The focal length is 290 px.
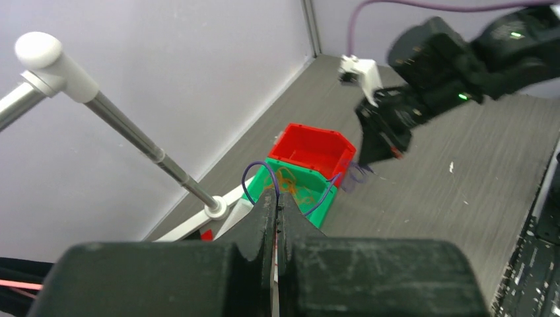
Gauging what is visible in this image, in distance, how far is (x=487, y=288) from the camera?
1.603 feet

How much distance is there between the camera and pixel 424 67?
32.8 centimetres

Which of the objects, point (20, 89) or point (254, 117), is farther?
point (254, 117)

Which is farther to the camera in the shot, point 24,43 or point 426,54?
point 426,54

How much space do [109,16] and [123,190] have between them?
14.95 inches

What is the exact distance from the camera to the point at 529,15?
0.30m

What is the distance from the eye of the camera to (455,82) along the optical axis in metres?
0.34

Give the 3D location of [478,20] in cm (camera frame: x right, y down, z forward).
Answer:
(47.4, -33.3, 67.4)

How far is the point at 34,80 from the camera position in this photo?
0.22m

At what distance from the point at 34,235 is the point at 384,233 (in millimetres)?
717

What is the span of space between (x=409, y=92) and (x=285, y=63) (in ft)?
2.15

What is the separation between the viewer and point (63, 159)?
0.56 metres

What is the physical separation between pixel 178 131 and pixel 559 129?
2.918ft

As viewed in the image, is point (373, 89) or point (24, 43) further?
point (373, 89)

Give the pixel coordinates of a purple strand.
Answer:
(256, 165)

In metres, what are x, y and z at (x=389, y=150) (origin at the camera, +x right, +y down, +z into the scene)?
(0.165, -0.015, 0.427)

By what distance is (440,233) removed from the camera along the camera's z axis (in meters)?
0.56

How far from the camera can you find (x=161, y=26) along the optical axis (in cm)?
62.1
